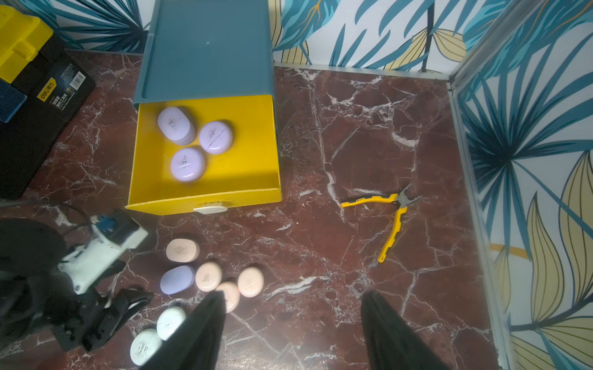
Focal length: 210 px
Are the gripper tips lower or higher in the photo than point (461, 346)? The gripper tips are higher in the photo.
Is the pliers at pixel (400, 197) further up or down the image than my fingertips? In the image, the pliers at pixel (400, 197) appears further up.
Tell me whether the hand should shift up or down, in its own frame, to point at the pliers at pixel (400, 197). Go down.
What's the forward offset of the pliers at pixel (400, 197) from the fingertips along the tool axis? 32.9cm along the approach axis.
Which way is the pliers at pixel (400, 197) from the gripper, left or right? right
